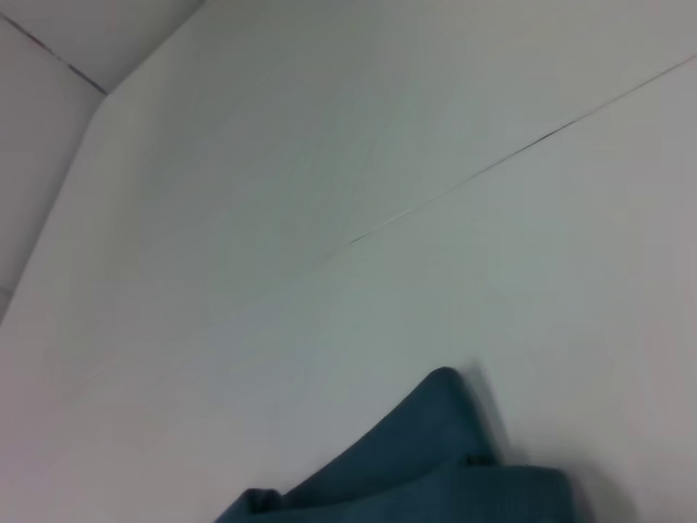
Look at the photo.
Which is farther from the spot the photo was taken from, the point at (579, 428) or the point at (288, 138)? That would be the point at (288, 138).
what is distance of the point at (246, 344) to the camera Looks like 394 millimetres.
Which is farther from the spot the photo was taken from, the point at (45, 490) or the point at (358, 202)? My answer is the point at (45, 490).
